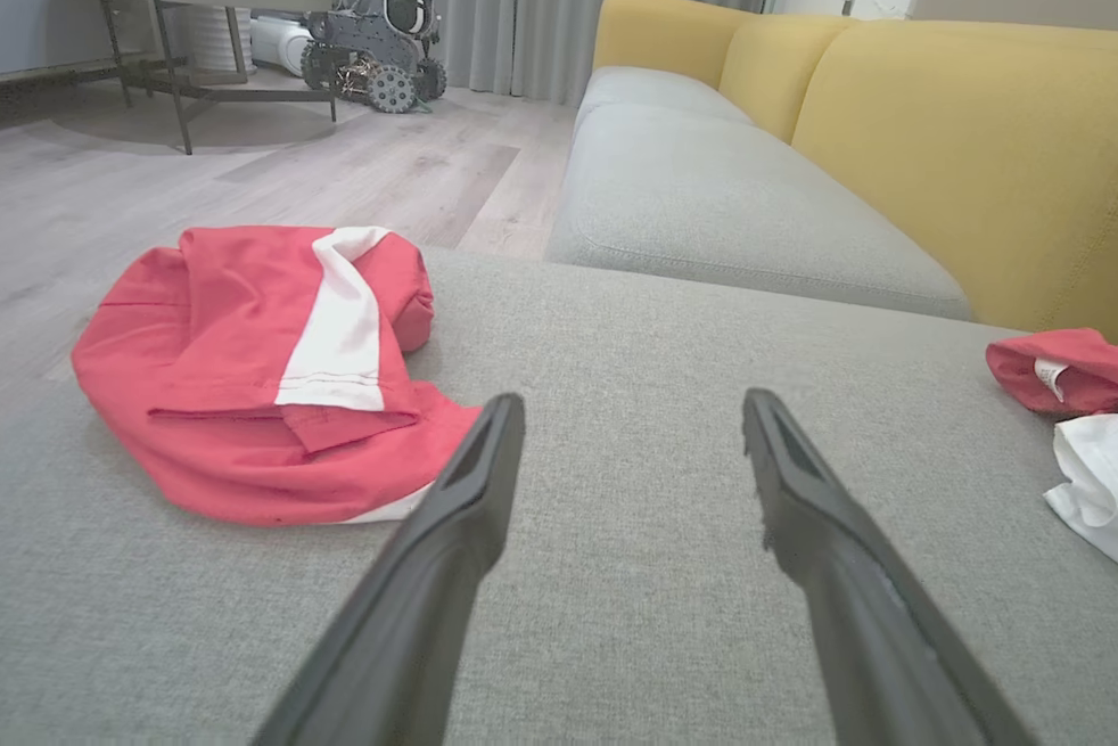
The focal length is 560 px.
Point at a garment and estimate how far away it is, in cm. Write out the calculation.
Position in the image: (257, 322)
Edge pixels: (78, 382), (406, 370)
Span in pixels = sqrt((406 - 78)^2 + (382 - 370)^2) = 328 px
True span ≈ 14.3 cm
Depth = focal length * true span / span in pixels = 560 * 14.3 / 328 = 24.4 cm
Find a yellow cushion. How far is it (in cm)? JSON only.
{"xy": [1102, 166], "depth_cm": 62.1}
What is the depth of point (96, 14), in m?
1.783
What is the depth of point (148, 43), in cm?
208.1
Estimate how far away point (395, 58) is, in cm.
258.2
